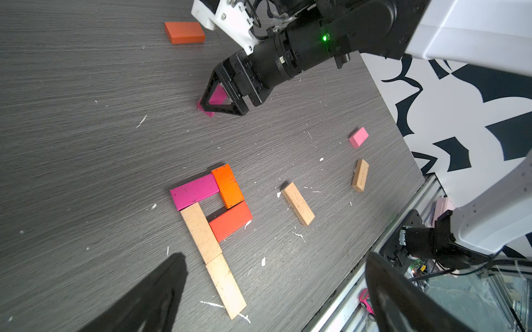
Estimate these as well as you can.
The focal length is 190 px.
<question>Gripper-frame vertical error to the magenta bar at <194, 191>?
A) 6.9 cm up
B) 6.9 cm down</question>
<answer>B</answer>
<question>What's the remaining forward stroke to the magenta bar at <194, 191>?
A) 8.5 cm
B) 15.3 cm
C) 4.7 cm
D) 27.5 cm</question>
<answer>B</answer>
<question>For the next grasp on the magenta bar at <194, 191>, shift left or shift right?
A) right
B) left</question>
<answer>B</answer>
